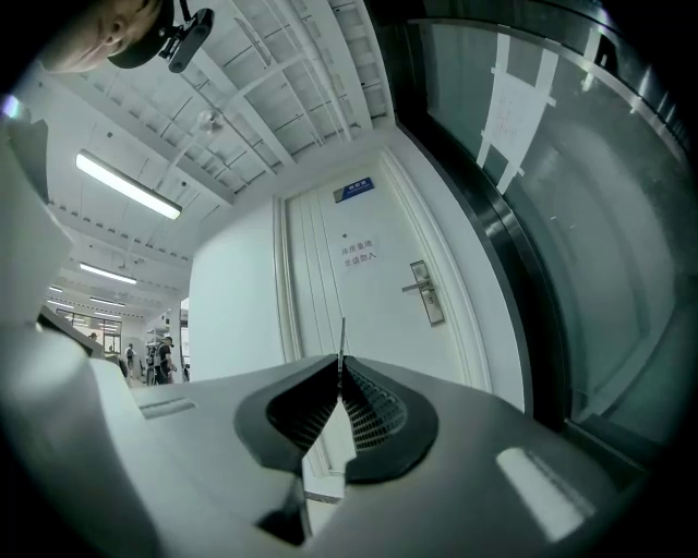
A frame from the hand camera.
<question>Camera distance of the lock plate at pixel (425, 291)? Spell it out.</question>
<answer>thirty-one inches</answer>
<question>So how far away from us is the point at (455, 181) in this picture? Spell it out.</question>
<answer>thirty inches</answer>
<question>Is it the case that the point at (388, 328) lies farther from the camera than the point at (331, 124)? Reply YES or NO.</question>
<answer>NO</answer>
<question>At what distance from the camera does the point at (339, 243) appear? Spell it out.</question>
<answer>forty-one inches</answer>
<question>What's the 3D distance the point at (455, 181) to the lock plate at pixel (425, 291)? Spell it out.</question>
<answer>twenty-six inches</answer>
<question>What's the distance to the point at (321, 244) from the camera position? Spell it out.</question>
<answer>forty-two inches</answer>
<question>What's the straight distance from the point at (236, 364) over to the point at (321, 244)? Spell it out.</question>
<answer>forty-four inches</answer>
